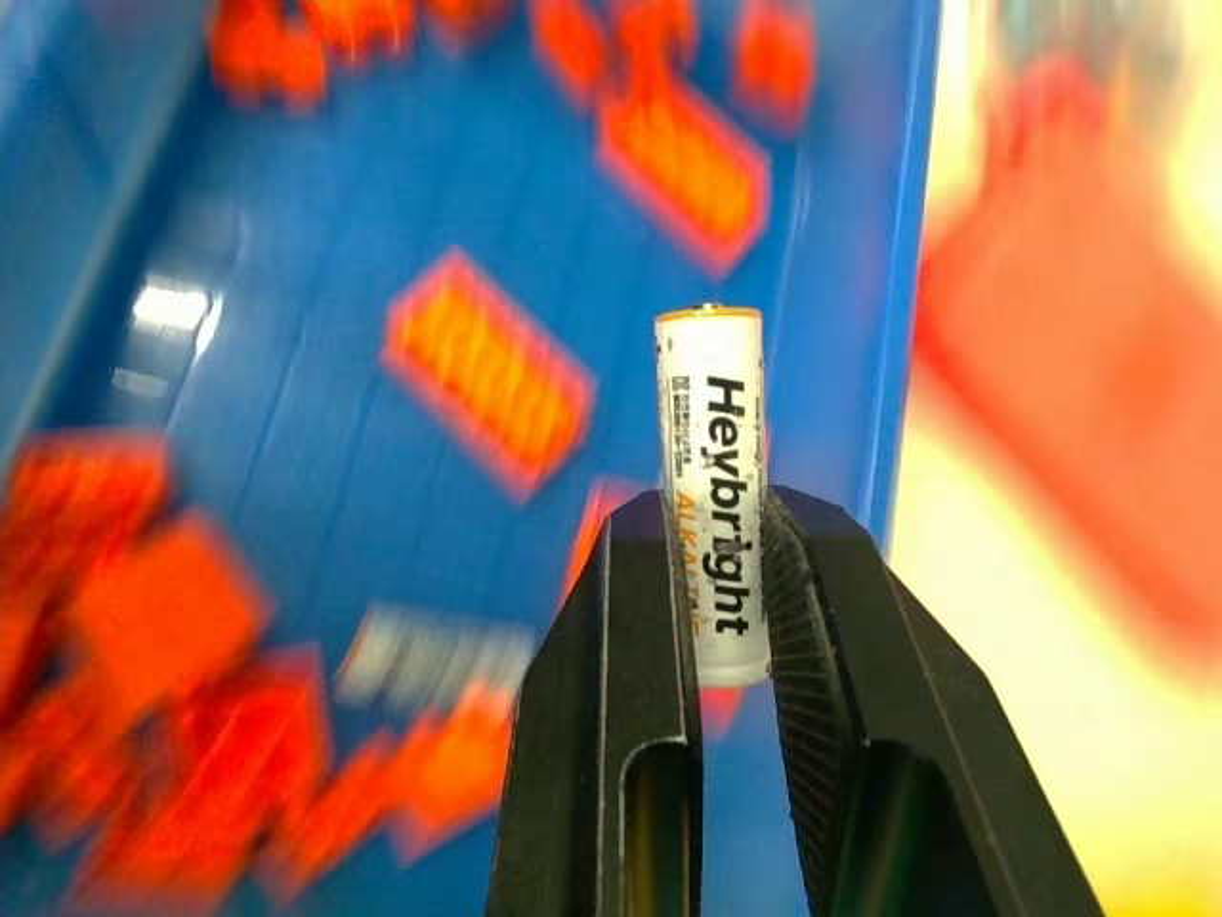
Operator: In the real world, how wide is the battery at column 711, row 344 in millimeters? No need to be exact. Don't use digits.
Robot: twelve millimetres
Operator: How big is the battery at column 711, row 344 along its longest side in millimeters? No need to be exact. Don't use digits.
Robot: forty-seven millimetres
Operator: In this picture, how far from the camera is the battery at column 711, row 344 in millimeters? No need to be exact. Don't use digits.
Robot: ninety-three millimetres
